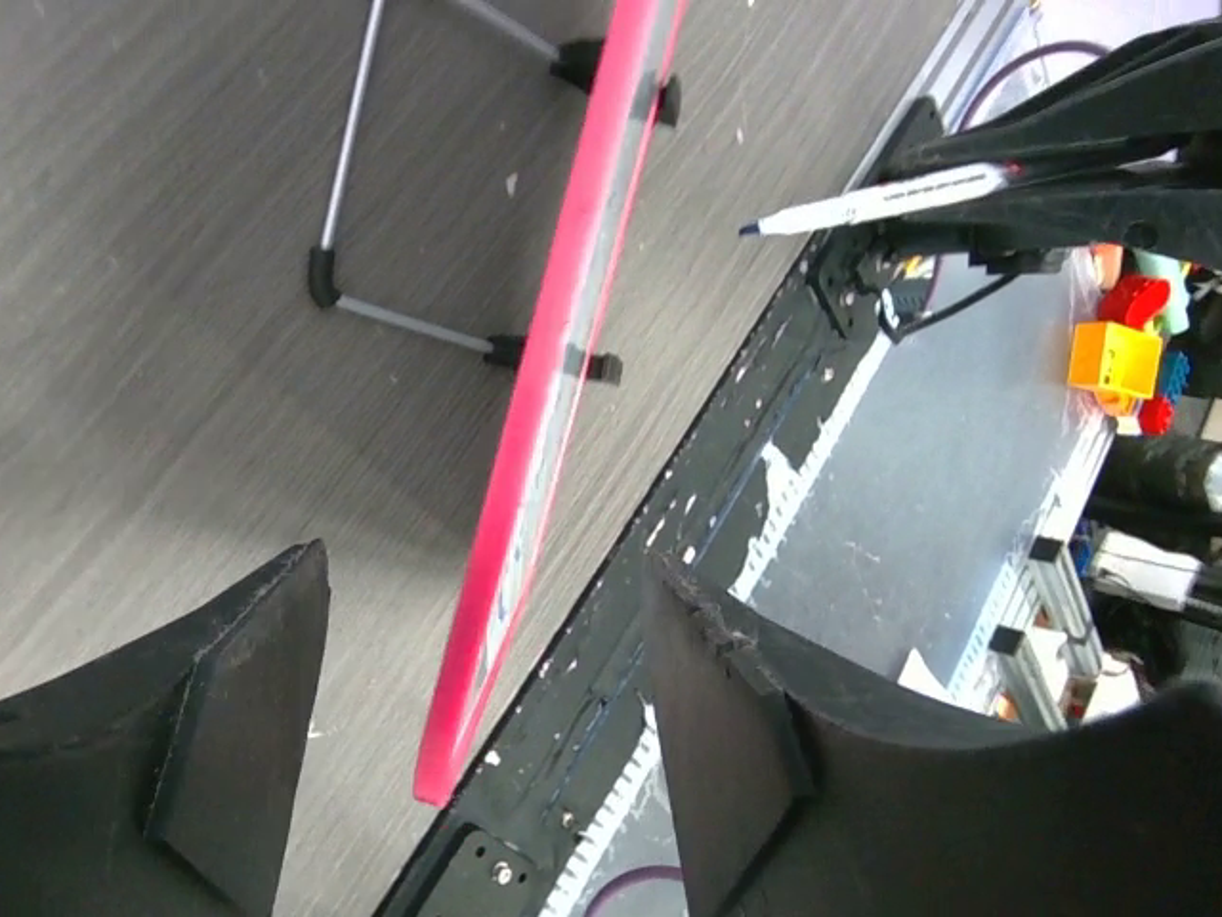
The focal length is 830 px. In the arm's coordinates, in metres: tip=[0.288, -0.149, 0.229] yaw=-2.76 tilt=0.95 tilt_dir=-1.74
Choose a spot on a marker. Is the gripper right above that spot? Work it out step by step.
Marker: pixel (951, 186)
Spot straight below the gripper: (480, 562)
Offset right in the image ≈ 0.188 m
Offset up in the image ≈ 0.094 m
Image right, in the arm's axes = (cos(yaw), sin(yaw)) = (cos(-2.76), sin(-2.76)) = (-0.928, -0.372)
Image up, in the arm's axes = (-sin(yaw), cos(yaw)) = (0.372, -0.928)
Move = offset right · image right + offset up · image up = 0.188 · (-0.928, -0.372) + 0.094 · (0.372, -0.928) = (-0.139, -0.157) m
New position = tip + move = (0.288, -0.149) + (-0.139, -0.157) = (0.149, -0.306) m
Length of the move = √((-0.139)² + (-0.157)²) = 0.210 m
Lined up (within 0.02 m)? 0.210 ≥ 0.02, so no
